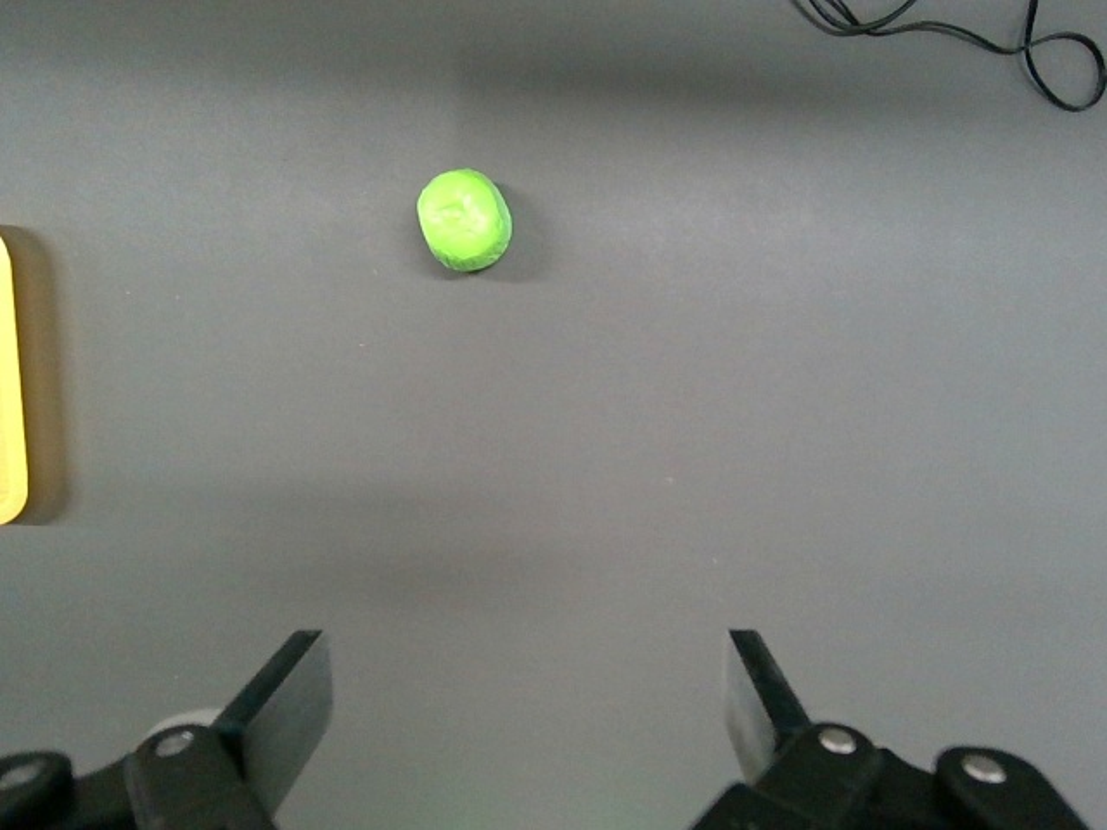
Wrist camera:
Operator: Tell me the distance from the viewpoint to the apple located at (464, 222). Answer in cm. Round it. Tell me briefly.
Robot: About 49 centimeters from the camera.
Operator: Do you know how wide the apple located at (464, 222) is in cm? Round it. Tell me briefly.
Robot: Around 7 centimeters across.
